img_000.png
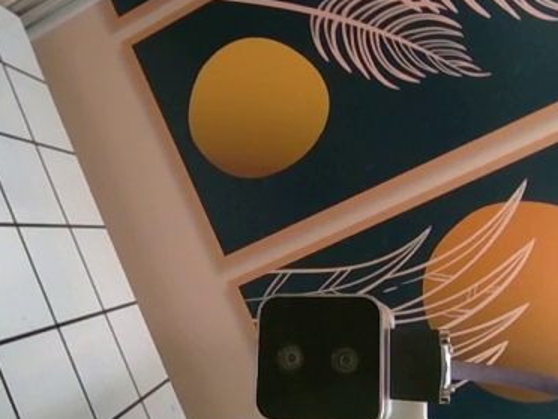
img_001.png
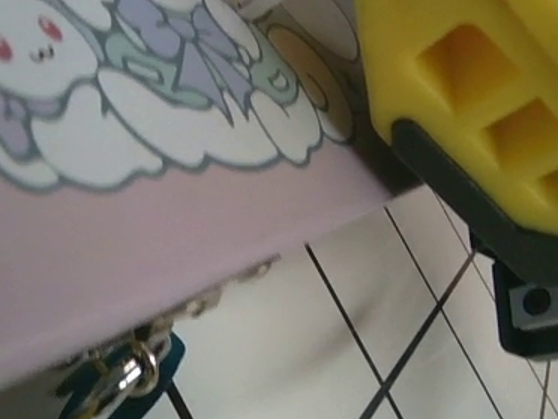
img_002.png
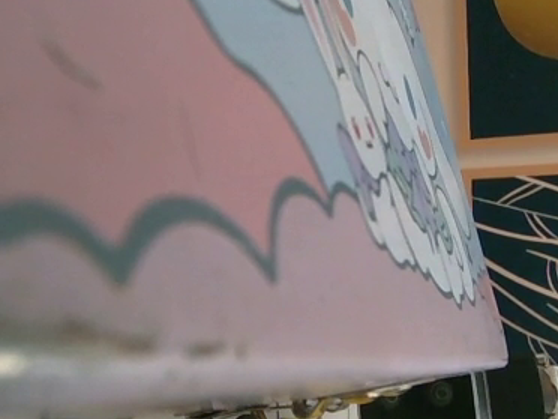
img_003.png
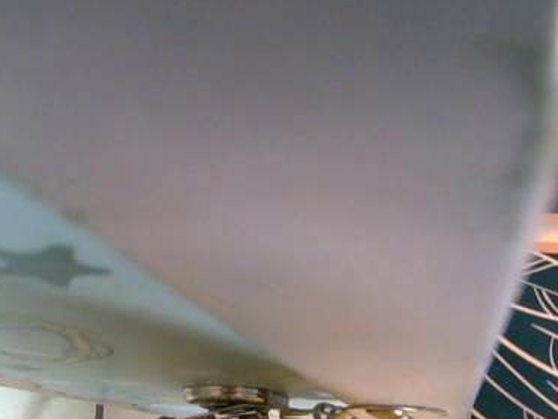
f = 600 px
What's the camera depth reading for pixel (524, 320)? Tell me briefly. It's roughly 638 millimeters from the lens.
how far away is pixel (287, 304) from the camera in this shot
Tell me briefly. I'd say 63 millimeters.
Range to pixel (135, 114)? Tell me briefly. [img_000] I'd say 778 millimeters.
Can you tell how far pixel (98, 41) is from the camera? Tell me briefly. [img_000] Depth: 791 millimeters.
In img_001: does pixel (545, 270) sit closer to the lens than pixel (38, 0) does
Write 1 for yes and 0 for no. 0
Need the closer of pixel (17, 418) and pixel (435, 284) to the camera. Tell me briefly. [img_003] I'd say pixel (435, 284).
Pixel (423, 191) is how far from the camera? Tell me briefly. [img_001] About 387 millimeters from the camera.
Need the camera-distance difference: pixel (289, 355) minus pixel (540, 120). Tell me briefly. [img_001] Estimated 107 millimeters.
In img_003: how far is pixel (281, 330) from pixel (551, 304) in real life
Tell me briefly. Roughly 635 millimeters.
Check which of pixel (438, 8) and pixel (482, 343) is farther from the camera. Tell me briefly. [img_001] Pixel (482, 343) is further away.
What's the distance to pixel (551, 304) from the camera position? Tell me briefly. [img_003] I'd estimate 632 millimeters.
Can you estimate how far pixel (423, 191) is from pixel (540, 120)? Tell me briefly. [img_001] Roughly 311 millimeters.
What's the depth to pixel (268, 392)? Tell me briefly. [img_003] Its depth is about 87 millimeters.
